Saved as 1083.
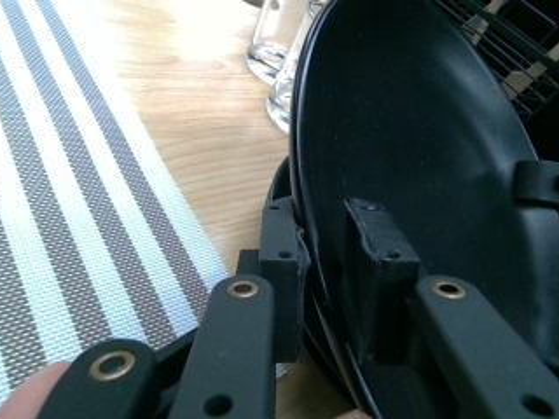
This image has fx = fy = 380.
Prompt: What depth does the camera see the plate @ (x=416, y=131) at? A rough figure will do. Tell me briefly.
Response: 8 inches.

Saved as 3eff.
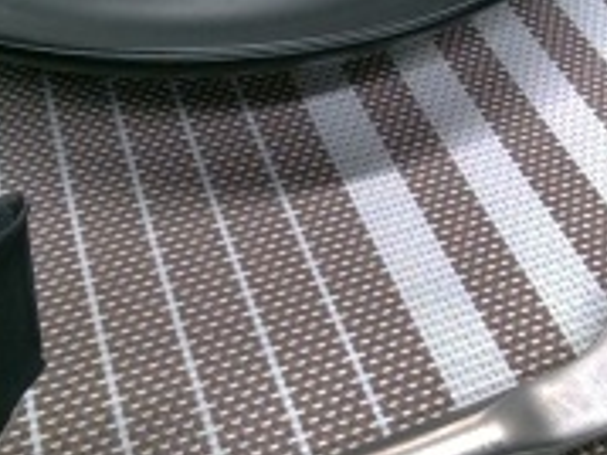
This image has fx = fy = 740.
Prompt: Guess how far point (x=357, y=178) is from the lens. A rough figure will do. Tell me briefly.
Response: Close to 6 inches.

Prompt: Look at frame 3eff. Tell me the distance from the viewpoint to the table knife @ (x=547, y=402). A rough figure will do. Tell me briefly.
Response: 4 inches or so.

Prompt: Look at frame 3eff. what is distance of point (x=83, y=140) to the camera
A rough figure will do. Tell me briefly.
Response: The camera is 6 inches from point (x=83, y=140).

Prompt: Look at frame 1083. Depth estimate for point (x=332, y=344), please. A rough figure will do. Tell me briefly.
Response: Its depth is about 4 inches.

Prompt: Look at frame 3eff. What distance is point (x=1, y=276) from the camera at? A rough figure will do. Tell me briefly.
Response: Estimated at 3 inches.

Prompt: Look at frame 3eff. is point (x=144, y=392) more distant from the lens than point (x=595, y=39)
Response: no

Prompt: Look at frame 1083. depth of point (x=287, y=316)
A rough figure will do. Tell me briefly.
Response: That's 3 inches.

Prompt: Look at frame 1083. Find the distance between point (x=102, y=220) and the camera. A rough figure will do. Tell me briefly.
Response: Estimated at 7 inches.

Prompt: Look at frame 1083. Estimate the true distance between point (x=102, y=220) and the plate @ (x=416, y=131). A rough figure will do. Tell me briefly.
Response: 6 inches or so.

